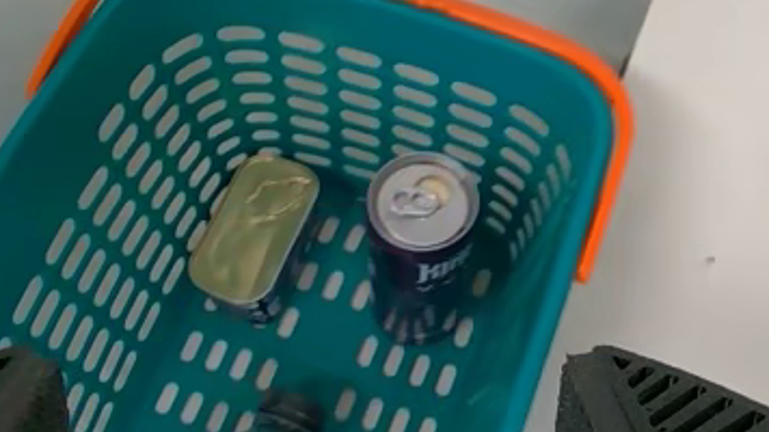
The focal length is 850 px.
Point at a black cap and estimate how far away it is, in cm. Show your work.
Position in the image: (294, 409)
Edges: (266, 397), (322, 420)
Size in pixels = sqrt((322 - 266)**2 + (420 - 397)**2) = 61 px
Physical size ~ 3.5 cm
Depth = focal length * physical size / size in pixels = 850 * 3.5 / 61 = 48.8 cm
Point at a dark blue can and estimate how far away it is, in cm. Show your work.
Position in the image: (424, 197)
Edges: (374, 249), (469, 249)
Size in pixels = 469 - 374 = 95 px
Physical size ~ 4.7 cm
Depth = focal length * physical size / size in pixels = 850 * 4.7 / 95 = 42.1 cm
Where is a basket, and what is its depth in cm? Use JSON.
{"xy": [199, 57], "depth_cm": 48.7}
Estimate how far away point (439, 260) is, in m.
0.416
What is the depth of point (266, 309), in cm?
53.7
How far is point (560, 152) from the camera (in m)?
0.435
